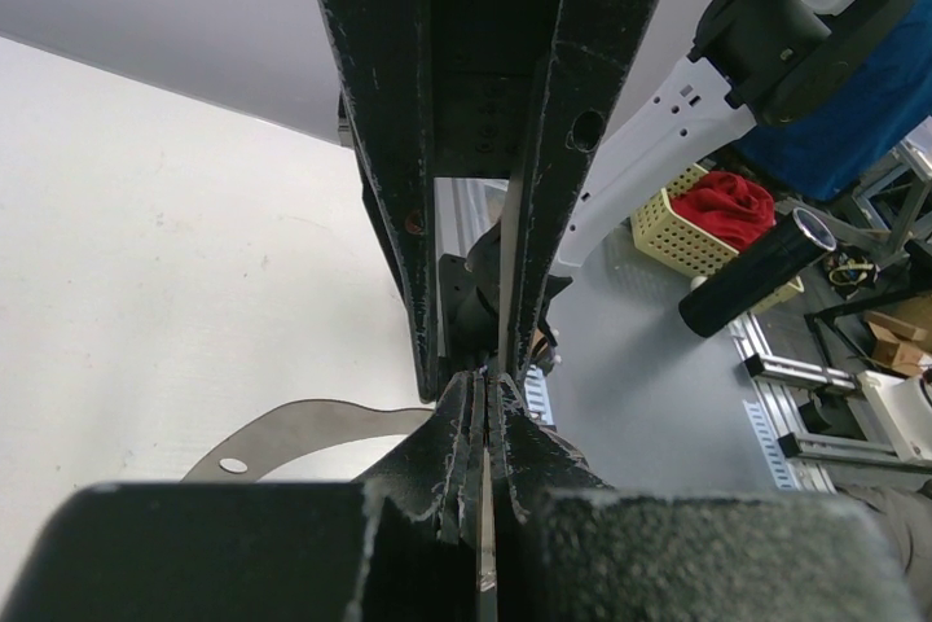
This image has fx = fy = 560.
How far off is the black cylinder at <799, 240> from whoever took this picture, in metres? 0.686 m.
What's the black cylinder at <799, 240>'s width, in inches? 2.6 in.
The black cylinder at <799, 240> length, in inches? 8.4 in.
